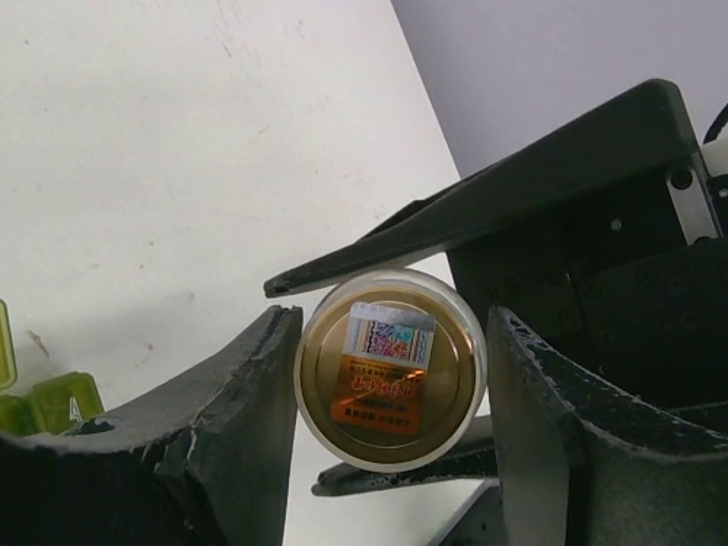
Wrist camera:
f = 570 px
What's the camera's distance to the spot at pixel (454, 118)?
around 69.1 centimetres
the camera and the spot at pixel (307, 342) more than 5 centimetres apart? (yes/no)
yes
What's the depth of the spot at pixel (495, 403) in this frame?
around 12.2 centimetres
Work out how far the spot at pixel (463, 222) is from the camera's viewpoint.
around 15.9 centimetres
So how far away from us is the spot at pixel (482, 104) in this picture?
around 66.8 centimetres
